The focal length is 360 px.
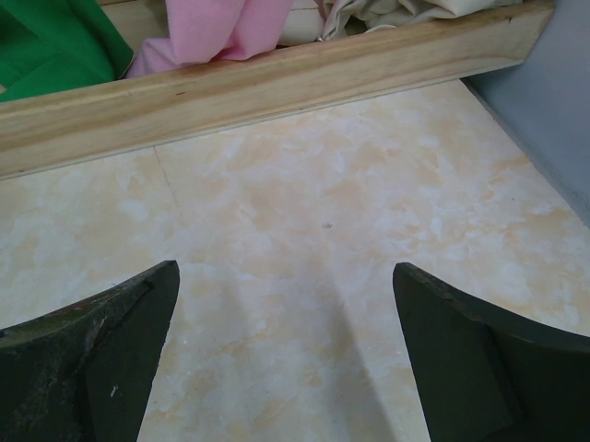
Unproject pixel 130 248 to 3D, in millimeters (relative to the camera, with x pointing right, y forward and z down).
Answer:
(-107, 234, 16)

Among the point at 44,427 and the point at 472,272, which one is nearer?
the point at 44,427

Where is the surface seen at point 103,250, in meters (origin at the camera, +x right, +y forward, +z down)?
(-0.124, 0.233, 0.017)

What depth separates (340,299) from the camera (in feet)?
0.707

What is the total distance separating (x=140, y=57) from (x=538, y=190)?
311 mm

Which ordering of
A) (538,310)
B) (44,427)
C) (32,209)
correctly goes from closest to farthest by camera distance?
(44,427) < (538,310) < (32,209)

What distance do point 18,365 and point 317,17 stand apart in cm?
31.7

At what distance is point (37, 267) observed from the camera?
226 millimetres

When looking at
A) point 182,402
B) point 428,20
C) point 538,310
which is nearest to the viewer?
point 182,402

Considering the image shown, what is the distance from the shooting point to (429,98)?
0.315 metres

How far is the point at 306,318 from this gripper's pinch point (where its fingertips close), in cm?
7.0

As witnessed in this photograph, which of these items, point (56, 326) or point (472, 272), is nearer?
point (56, 326)

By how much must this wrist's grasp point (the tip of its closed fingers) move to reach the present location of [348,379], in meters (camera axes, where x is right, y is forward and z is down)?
(0.032, 0.042, 0.063)

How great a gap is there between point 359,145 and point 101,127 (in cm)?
19.0

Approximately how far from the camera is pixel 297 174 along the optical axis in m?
0.268

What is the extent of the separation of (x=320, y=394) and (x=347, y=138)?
18.9 cm

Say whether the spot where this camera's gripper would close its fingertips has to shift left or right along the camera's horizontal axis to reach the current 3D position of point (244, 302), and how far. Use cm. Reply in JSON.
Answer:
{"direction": "left", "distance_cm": 2.6}

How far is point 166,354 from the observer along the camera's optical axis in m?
0.198

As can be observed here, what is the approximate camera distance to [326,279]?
8.77 inches

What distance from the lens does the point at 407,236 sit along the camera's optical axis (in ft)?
0.786

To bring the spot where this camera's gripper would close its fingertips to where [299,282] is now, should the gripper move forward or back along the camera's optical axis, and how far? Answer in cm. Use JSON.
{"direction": "forward", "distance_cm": 7.3}

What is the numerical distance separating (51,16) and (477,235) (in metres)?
0.297

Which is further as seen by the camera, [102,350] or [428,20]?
[428,20]

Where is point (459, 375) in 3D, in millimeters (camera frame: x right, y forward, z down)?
(40, 88, 37)

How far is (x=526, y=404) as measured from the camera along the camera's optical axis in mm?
62

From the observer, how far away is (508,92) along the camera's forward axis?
0.363 metres
